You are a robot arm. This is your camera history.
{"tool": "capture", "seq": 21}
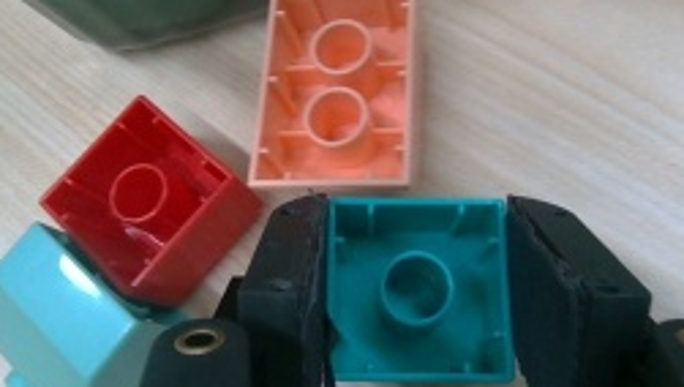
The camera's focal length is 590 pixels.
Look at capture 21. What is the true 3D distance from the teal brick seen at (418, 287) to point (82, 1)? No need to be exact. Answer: Approximately 100 mm.
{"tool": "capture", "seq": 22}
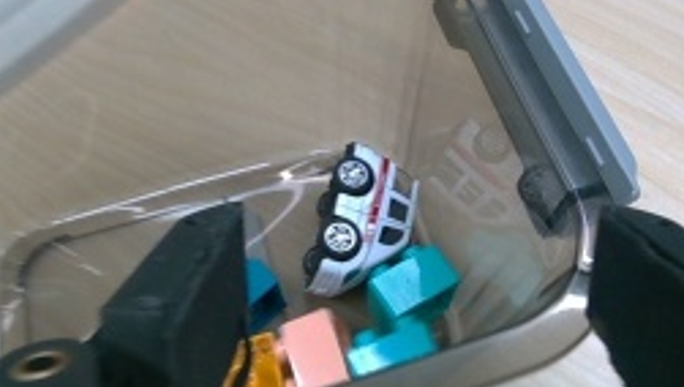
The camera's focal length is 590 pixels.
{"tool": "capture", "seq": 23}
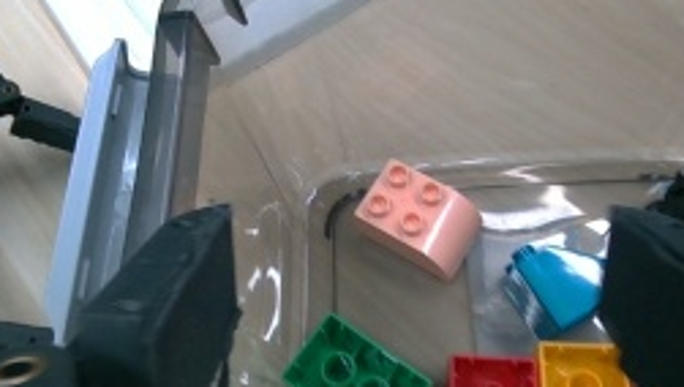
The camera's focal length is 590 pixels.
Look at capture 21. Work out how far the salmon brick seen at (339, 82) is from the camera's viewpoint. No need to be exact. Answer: That's 122 mm.
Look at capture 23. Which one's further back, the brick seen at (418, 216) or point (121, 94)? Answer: Looks like the brick seen at (418, 216).
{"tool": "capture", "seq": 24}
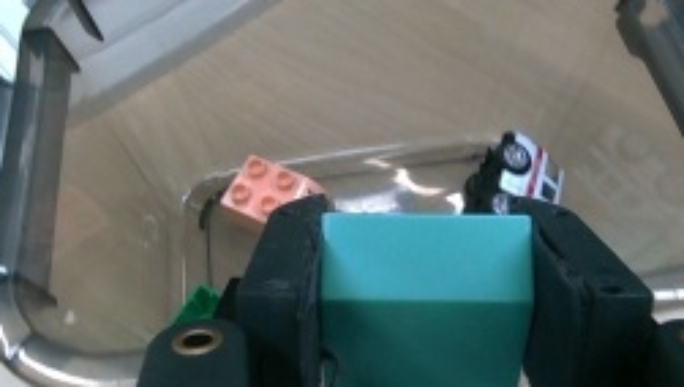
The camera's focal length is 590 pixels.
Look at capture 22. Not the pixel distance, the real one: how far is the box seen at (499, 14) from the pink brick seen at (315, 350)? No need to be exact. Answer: Around 133 mm.
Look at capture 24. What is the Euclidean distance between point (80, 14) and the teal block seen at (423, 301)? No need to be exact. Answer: Somewhere around 195 mm.
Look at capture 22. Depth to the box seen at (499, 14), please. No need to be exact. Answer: About 175 mm from the camera.
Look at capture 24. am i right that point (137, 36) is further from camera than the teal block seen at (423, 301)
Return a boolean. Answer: true
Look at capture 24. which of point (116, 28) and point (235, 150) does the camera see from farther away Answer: Point (235, 150), I'd say.
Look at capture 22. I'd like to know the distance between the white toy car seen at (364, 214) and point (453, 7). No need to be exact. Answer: It comes to 87 mm.
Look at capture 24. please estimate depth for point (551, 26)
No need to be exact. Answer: Around 267 mm.
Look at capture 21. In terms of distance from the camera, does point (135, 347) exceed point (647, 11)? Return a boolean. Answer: false
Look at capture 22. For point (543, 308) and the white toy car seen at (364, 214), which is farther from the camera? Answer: The white toy car seen at (364, 214) is further.
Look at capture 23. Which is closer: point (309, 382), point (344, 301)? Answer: That's point (309, 382).
